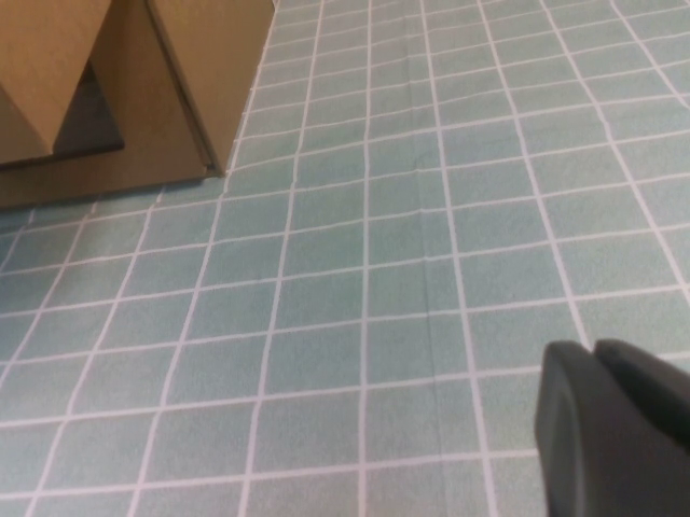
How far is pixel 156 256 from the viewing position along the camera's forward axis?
13.84 inches

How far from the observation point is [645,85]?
38.8cm

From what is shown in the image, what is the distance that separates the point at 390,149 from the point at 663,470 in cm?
33.9

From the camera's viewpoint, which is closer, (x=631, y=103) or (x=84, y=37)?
(x=84, y=37)

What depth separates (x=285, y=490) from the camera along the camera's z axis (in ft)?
0.755

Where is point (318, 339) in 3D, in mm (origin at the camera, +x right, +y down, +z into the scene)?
(-8, 32, 282)

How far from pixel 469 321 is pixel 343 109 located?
0.214 m

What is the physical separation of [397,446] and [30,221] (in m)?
0.284

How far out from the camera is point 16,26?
8.88 inches

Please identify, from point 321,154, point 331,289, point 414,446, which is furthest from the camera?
point 321,154

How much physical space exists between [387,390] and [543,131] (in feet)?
0.644

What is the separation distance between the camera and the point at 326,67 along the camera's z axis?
49.1 centimetres

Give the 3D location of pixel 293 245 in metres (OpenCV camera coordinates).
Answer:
(-0.022, -0.011, 0.336)

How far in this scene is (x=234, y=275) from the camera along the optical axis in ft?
1.072

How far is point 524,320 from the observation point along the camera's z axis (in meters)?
0.269

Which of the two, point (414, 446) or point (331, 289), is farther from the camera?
point (331, 289)

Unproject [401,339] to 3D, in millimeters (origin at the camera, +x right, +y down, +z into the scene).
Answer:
(27, 31, 273)

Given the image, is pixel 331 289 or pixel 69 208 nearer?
pixel 331 289

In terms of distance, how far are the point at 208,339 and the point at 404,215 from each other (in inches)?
4.66

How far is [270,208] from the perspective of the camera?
36.6 centimetres

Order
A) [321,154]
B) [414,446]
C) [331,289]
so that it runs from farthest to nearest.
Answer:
[321,154] → [331,289] → [414,446]

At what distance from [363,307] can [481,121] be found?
0.537 feet

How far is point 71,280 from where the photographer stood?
0.350m
